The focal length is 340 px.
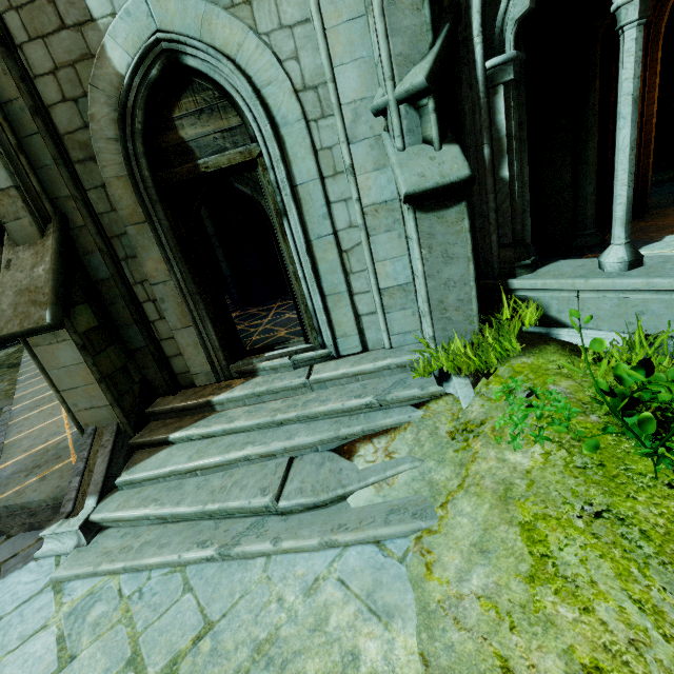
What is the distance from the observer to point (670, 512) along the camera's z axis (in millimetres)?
2146

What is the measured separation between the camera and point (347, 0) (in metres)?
3.31

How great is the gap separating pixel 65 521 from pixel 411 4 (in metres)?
6.29

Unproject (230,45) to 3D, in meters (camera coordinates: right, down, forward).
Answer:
(-1.11, -3.03, 3.51)

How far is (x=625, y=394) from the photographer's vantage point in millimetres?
2160

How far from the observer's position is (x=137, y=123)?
3.81 m

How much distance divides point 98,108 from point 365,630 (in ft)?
18.3

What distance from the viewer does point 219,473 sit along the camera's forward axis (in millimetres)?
3918

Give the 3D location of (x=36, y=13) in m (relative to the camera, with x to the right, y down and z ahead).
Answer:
(-3.11, -3.35, 3.48)

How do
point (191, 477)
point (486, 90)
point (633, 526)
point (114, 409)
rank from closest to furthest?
1. point (633, 526)
2. point (486, 90)
3. point (191, 477)
4. point (114, 409)

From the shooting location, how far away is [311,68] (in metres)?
3.58

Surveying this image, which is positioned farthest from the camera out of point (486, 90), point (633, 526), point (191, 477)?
point (191, 477)

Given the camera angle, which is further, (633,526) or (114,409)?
(114,409)

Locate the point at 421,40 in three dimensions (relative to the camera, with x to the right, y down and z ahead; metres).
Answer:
(0.78, -2.74, 3.11)

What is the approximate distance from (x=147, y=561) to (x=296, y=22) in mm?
5526

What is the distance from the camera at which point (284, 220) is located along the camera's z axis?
4145 millimetres

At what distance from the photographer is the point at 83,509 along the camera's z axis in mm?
3889

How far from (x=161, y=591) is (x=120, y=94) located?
504 cm

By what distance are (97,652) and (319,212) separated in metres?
4.55

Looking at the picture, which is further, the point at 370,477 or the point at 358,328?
the point at 358,328

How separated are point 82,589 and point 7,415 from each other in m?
7.64

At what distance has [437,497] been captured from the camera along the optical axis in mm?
3020

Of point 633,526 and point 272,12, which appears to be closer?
point 633,526
